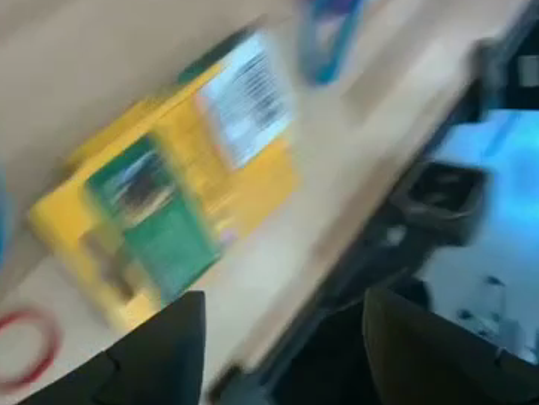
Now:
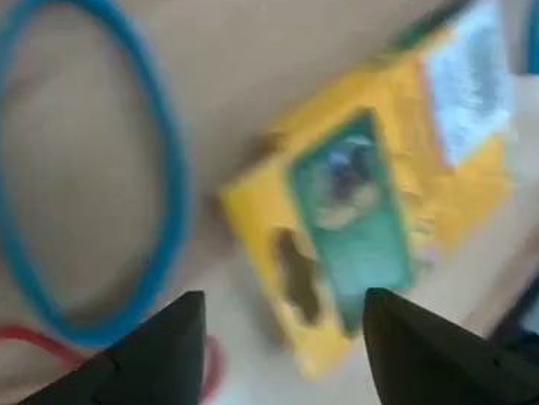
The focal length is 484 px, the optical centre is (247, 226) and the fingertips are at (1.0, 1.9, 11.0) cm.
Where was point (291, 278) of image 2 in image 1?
[106, 267]
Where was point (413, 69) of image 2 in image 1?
[191, 98]
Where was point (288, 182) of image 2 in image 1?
[87, 196]
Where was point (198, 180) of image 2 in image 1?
[14, 201]
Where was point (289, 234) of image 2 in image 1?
[93, 235]
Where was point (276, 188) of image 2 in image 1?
[76, 201]
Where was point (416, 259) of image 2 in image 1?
[220, 239]
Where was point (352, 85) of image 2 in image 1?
[133, 117]
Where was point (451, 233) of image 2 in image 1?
[250, 216]
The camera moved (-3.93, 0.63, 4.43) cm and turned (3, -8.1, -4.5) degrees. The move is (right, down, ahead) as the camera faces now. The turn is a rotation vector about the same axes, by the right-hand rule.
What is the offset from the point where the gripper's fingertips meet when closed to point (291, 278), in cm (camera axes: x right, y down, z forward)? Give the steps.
In image 1: (106, 267)
Lens distortion: small
Corrected for the turn = (106, 267) rotated by (-3, 8.1, 4.5) degrees = (174, 283)
Shift in x = 174 - 291 = -117 px
Pixels from centre = 174 - 247 = -73 px
Depth = (focal length × move right - pixels from centre × move ahead) / shift = (484 × (-3.93) - (-73) × 4.43) / (-117) = (-1902.12 - (-323.39)) / (-117) = -1578.73 / (-117) = 13.5 cm
Right of the camera = (x - centre x) × depth / focal length = (291 - 247) × 13.5 / 484 = 1.2 cm
Down from the camera = (y - centre y) × depth / focal length = (278 - 226) × 13.5 / 484 = 1.5 cm
From the fingertips = (right, down, depth) - fingertips = (1.2, 1.5, 13.5) - (1.0, 1.9, 11.0) = (0.2, -0.4, 2.5) cm
Is that point where the fingertips would close? no
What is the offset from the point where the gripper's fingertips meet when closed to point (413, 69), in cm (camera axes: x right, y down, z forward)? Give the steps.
In image 1: (191, 98)
Lens distortion: small
Corrected for the turn = (191, 98) rotated by (-3, 8.1, 4.5) degrees = (269, 124)
Shift in x = 269 - 413 = -144 px
Pixels from centre = 269 - 247 = 22 px
Depth = (focal length × move right - pixels from centre × move ahead) / shift = (484 × (-3.93) - 22 × 4.43) / (-144) = (-1902.12 - 97.46) / (-144) = -1999.58 / (-144) = 13.9 cm
Right of the camera = (x - centre x) × depth / focal length = (413 - 247) × 13.9 / 484 = 4.8 cm
Down from the camera = (y - centre y) × depth / focal length = (69 - 226) × 13.9 / 484 = -4.5 cm
From the fingertips = (right, down, depth) - fingertips = (4.8, -4.5, 13.9) - (1.0, 1.9, 11.0) = (3.8, -6.4, 2.9) cm
Is that point where the fingertips would close? no
